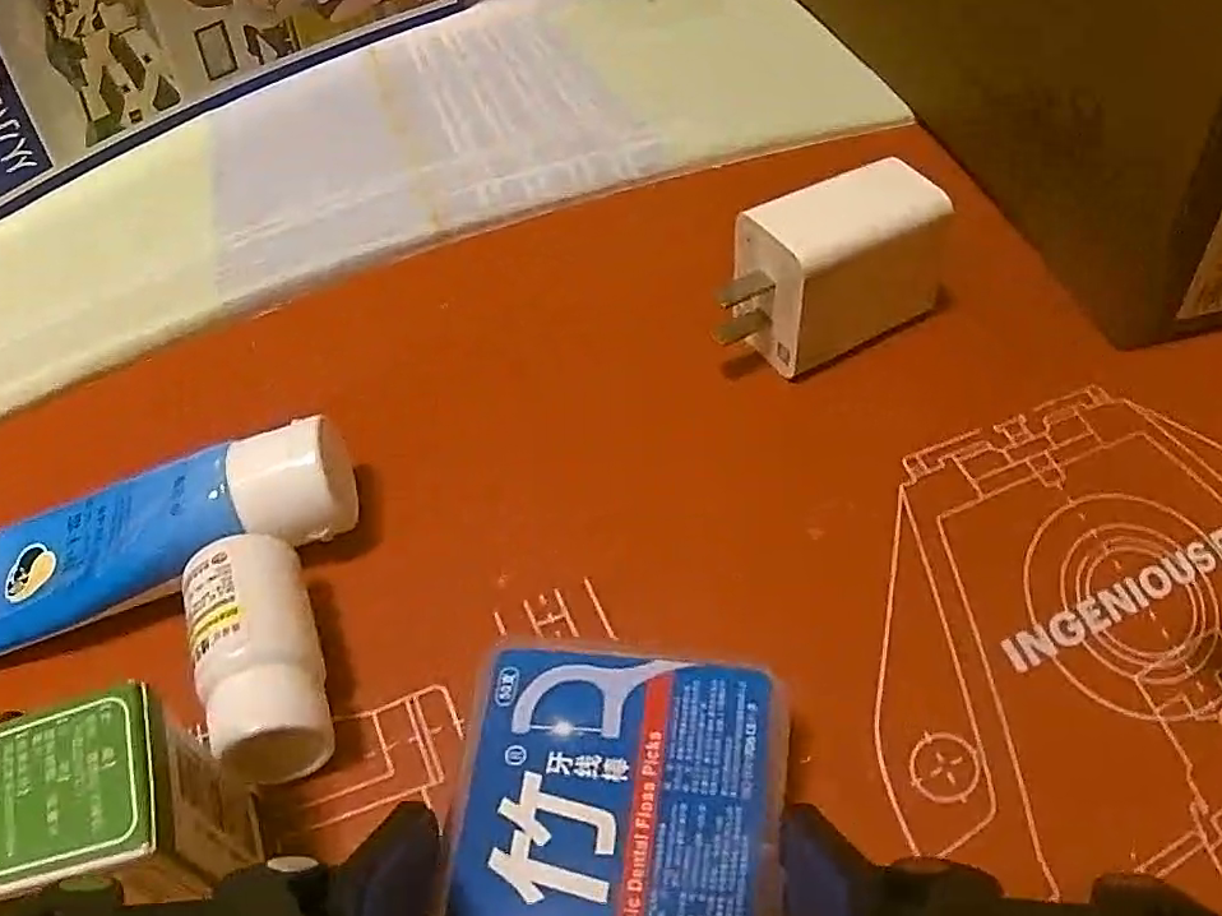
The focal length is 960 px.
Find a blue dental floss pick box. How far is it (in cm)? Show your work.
Pixel: (616, 900)
Edges: (447, 855), (779, 889)
Size in pixels = √((779 − 447)² + (889 − 855)²) = 334 px
True size ≈ 5.0 cm
Depth = focal length × true size ÷ size in pixels = 960 × 5.0 ÷ 334 = 14.4 cm
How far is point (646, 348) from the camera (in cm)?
24.3
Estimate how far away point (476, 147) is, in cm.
29.5
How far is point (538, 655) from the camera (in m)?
0.16
